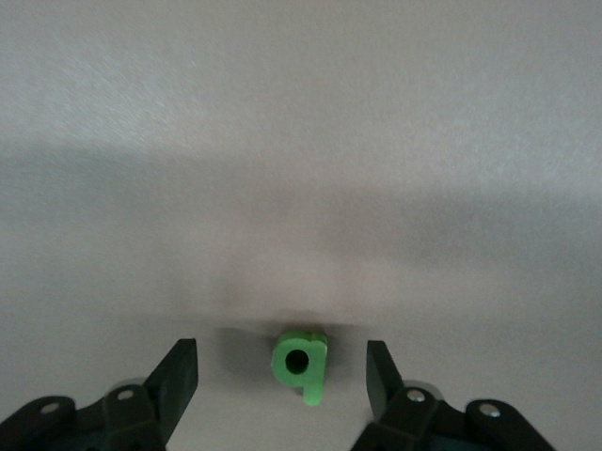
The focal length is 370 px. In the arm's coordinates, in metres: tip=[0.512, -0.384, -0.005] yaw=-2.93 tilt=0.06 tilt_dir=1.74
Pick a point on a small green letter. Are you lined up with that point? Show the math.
Small green letter: pixel (299, 351)
Where the gripper would land: (281, 367)
Gap right in the picture ≈ 0.009 m
Gap up in the picture ≈ 0.006 m
Picture right, in the arm's axes = (cos(yaw), sin(yaw)) = (cos(-2.93), sin(-2.93)) = (-0.978, -0.210)
Picture up, in the arm's axes = (-sin(yaw), cos(yaw)) = (0.210, -0.978)
Move = gap right · picture right + gap up · picture up = 0.009 · (-0.978, -0.210) + 0.006 · (0.210, -0.978) = (-0.008, -0.008) m
New position = tip + move = (0.512, -0.384) + (-0.008, -0.008) = (0.504, -0.392) m
Length of the move = √((-0.008)² + (-0.008)²) = 0.011 m
Lined up (within 0.02 m)? 0.011 < 0.02, so yes
